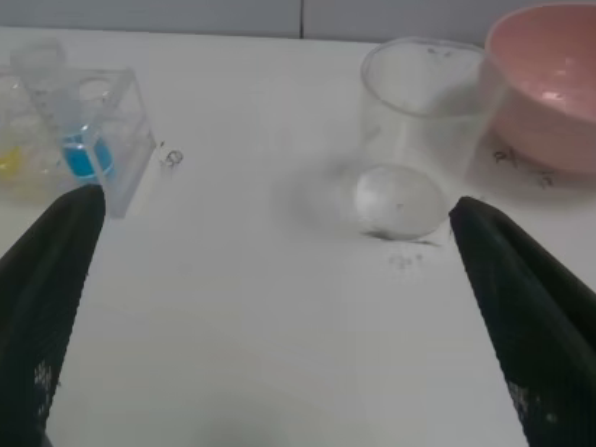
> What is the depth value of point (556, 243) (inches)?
13.1in.
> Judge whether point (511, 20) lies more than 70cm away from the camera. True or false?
False.
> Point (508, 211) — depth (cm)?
34.9cm.
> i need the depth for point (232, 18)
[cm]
48.2cm.
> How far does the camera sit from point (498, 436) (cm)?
25.3cm.
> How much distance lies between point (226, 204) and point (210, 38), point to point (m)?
0.239m.
